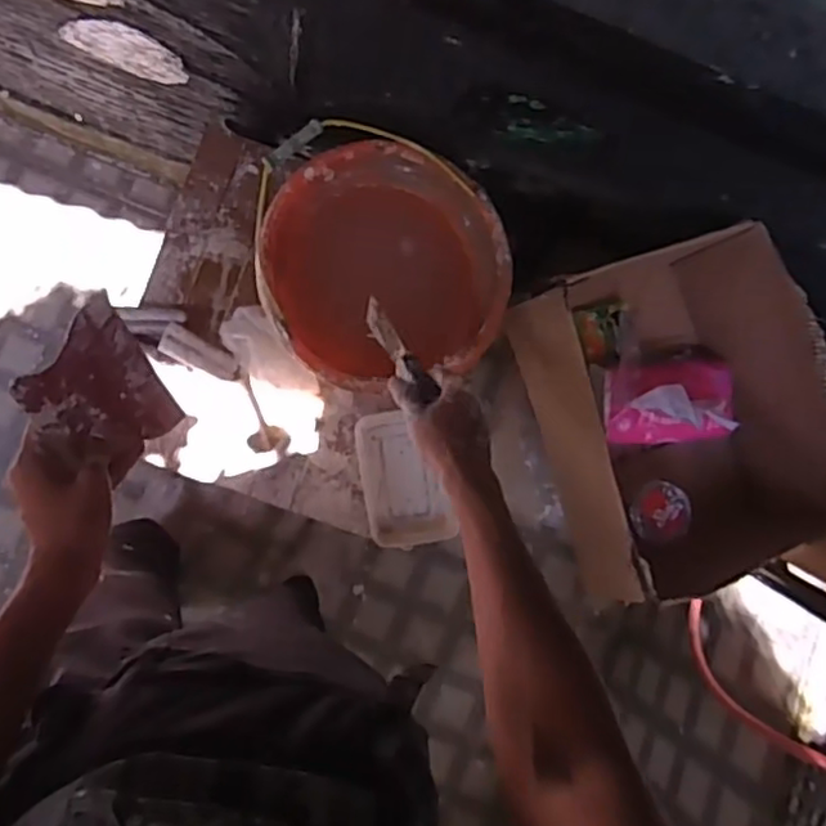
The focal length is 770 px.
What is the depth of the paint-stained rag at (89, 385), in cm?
60.4
